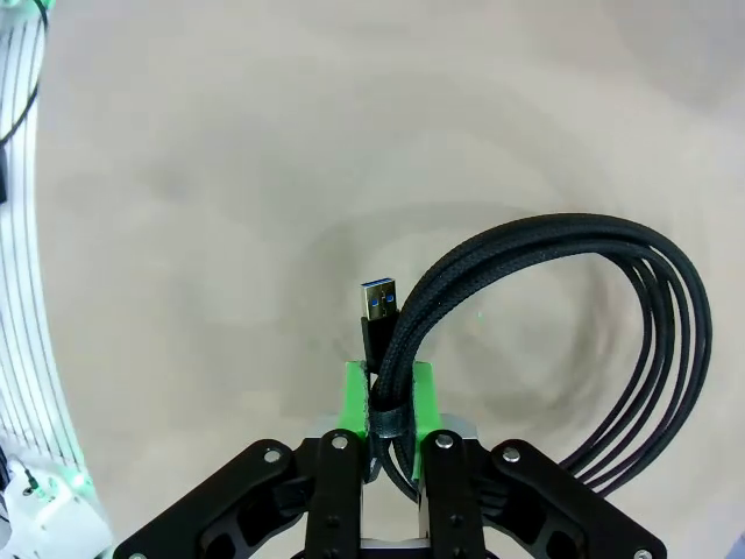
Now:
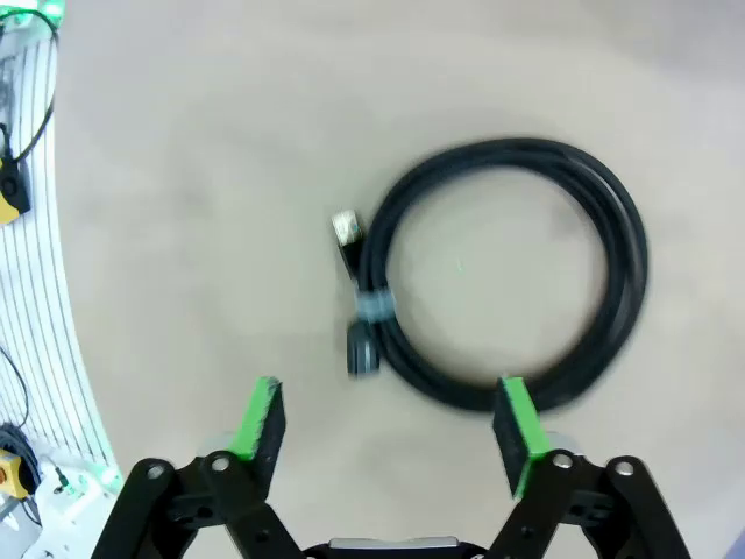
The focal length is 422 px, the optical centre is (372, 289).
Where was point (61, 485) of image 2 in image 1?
[30, 486]
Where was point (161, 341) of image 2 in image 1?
[144, 371]
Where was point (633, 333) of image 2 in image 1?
hidden
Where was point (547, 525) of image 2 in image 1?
on the gripper
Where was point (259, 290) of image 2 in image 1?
[257, 329]
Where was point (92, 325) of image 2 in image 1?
[69, 345]
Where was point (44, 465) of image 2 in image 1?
[13, 463]
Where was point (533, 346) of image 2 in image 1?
[546, 401]
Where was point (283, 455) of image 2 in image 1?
hidden
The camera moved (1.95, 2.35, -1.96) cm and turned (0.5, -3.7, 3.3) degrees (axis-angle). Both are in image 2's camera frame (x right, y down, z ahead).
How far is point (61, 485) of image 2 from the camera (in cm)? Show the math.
Same point in image 1: (30, 486)
Lens distortion: too large to triangulate
Estimated depth: about 47.8 cm
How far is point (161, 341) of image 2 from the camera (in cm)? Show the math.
Same point in image 1: (144, 371)
Lens distortion: too large to triangulate
Estimated depth: about 24.5 cm
